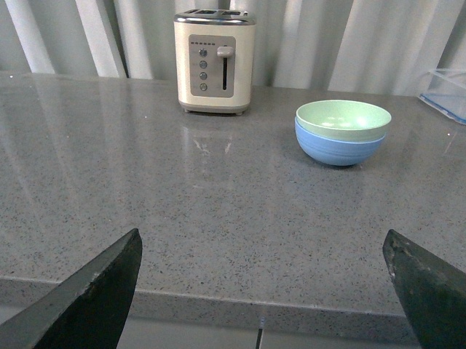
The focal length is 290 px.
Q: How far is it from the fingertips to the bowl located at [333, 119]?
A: 16.6 inches.
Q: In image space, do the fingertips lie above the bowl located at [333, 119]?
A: No.
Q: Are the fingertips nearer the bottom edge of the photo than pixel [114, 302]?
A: No.
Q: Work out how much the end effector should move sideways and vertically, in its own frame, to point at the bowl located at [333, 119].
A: Right 6.2 inches, down 3.3 inches.
